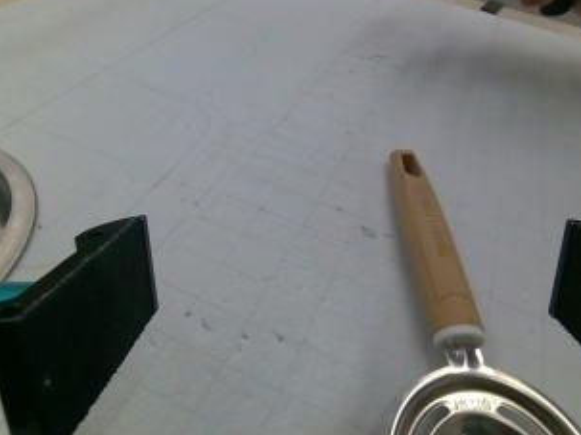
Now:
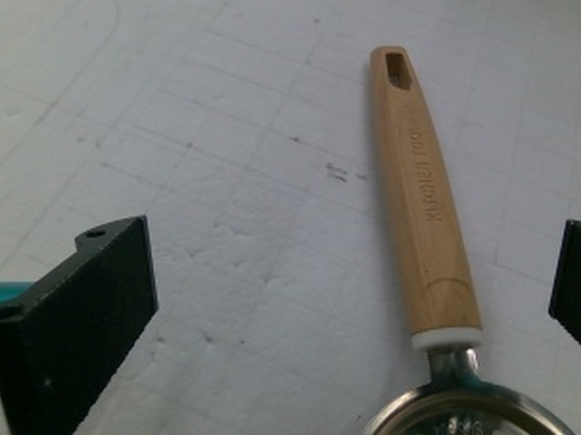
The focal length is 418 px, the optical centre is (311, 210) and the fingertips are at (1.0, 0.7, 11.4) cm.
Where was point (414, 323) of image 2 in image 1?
[433, 324]
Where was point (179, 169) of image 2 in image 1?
[254, 223]
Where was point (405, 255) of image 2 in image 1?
[424, 280]
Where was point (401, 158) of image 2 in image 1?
[417, 218]
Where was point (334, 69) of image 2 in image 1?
[363, 165]
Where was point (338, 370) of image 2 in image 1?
[377, 364]
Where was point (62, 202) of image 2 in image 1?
[171, 240]
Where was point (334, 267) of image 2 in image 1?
[371, 294]
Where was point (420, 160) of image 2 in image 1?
[431, 219]
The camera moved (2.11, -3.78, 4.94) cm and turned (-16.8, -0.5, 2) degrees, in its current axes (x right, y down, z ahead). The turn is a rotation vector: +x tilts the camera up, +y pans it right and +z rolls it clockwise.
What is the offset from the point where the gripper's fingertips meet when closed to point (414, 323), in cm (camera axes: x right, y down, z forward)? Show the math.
Same point in image 1: (433, 324)
Lens distortion: small
Corrected for the turn = (433, 324) rotated by (16.8, 0.5, -2) degrees = (434, 195)
Parallax in y = 195 − 323 = -128 px
Pixels from centre = 195 − 210 = -15 px
Depth = (focal length × move down − pixels from centre × move ahead) / parallax = (418 × (-3.78) − (-15) × 4.94) / (-128) = (-1580.04 − (-74.1)) / (-128) = -1505.94 / (-128) = 11.8 cm
Right of the camera = (x − centre x) × depth / focal length = (414 − 311) × 11.8 / 418 = 2.9 cm
Down from the camera = (y − centre y) × depth / focal length = (323 − 210) × 11.8 / 418 = 3.2 cm
Offset = (right, down, depth) − fingertips = (2.9, 3.2, 11.8) − (1.0, 0.7, 11.4) = (1.9, 2.5, 0.4) cm
Would the fingertips close on that exact spot? no
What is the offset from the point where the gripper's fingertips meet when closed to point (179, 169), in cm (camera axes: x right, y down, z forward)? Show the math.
Same point in image 1: (254, 223)
Lens distortion: small
Corrected for the turn = (254, 223) rotated by (16.8, 0.5, -2) degrees = (254, 100)
Parallax in x = 254 − 179 = 75 px
Pixels from centre = 254 − 311 = -57 px
Depth = (focal length × move right − pixels from centre × move ahead) / parallax = (418 × 2.11 − (-57) × 4.94) / 75 = (881.98 − (-281.58)) / 75 = 1163.56 / 75 = 15.5 cm
Right of the camera = (x − centre x) × depth / focal length = (179 − 311) × 15.5 / 418 = -4.9 cm
Down from the camera = (y − centre y) × depth / focal length = (169 − 210) × 15.5 / 418 = -1.5 cm
Offset = (right, down, depth) − fingertips = (-4.9, -1.5, 15.5) − (1.0, 0.7, 11.4) = (-5.9, -2.2, 4.1) cm
Would the fingertips close on that exact spot? no
